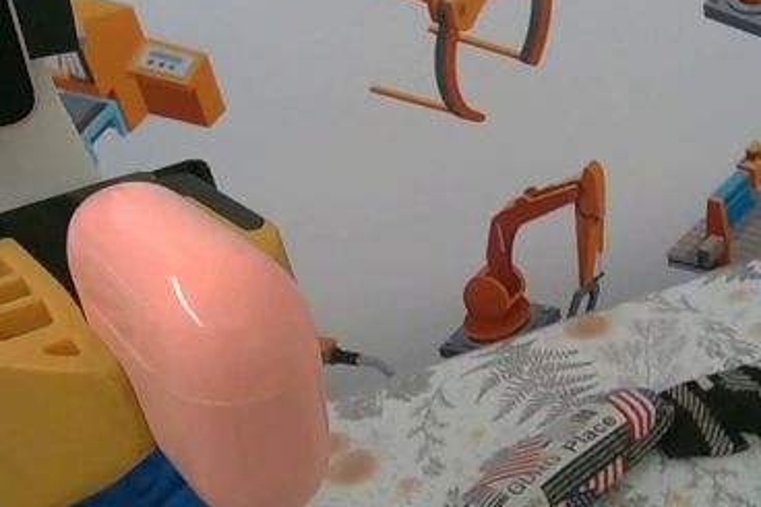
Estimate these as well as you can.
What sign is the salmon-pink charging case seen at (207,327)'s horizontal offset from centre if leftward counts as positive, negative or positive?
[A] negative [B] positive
B
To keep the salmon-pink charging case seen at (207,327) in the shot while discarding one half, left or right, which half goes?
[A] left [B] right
B
